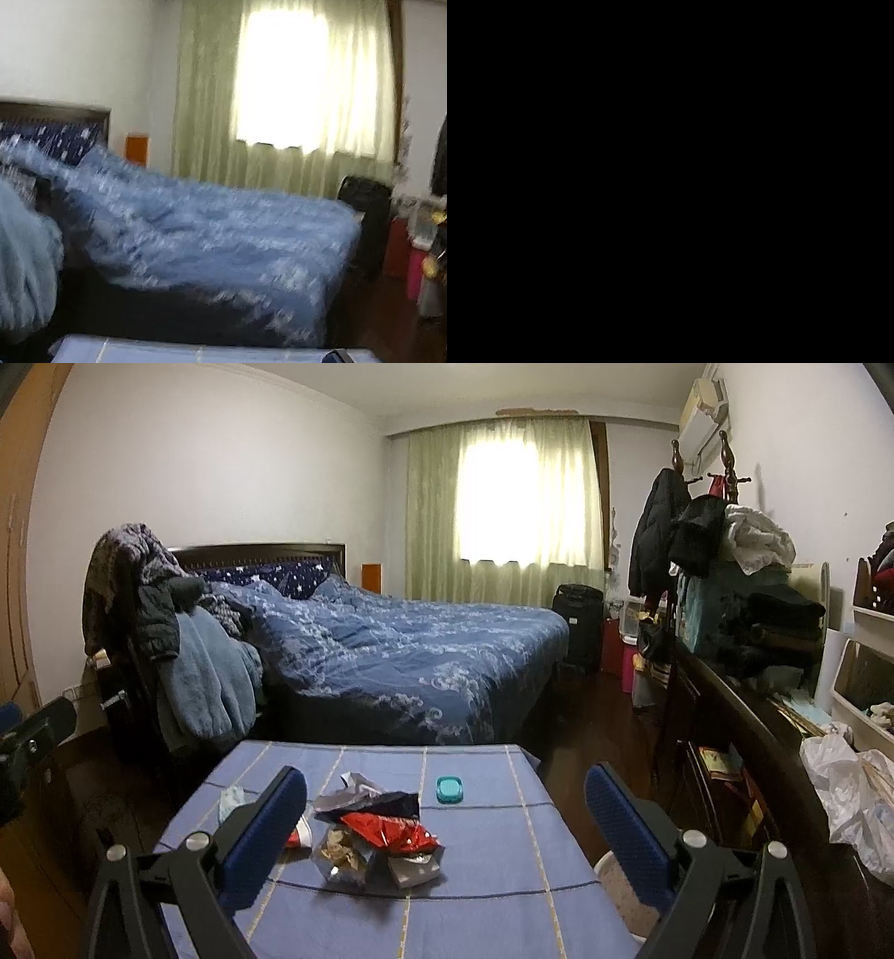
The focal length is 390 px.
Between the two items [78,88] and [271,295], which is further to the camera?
[78,88]

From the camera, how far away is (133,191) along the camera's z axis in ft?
3.91

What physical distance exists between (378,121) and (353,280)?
1348 millimetres

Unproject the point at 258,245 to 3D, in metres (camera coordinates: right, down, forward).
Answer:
(0.095, 0.170, 1.034)

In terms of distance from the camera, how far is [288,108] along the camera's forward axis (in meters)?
3.38

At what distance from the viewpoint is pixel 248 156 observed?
3536 mm

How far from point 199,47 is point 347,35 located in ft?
4.63

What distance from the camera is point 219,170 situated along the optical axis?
3645mm

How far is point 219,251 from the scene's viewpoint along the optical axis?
0.96 m

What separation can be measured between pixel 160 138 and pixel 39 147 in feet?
5.74

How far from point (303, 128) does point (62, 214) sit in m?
2.73

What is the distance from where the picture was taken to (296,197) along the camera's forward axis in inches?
90.26

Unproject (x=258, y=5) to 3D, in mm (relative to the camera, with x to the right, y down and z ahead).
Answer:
(385, -1686, 3405)

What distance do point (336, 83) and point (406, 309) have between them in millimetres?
1923

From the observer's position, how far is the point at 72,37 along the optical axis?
270.1 cm

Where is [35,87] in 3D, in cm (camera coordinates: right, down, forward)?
(-127.7, -70.2, 241.3)

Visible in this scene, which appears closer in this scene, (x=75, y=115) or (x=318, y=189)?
(x=75, y=115)

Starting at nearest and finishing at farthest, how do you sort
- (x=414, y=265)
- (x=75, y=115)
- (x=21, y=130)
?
(x=21, y=130) < (x=414, y=265) < (x=75, y=115)

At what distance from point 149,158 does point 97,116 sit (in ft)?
2.89

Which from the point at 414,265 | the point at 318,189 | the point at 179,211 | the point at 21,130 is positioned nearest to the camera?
the point at 179,211

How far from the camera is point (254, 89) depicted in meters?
3.47

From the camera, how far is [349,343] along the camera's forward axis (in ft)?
5.68

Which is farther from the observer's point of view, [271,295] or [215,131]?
[215,131]
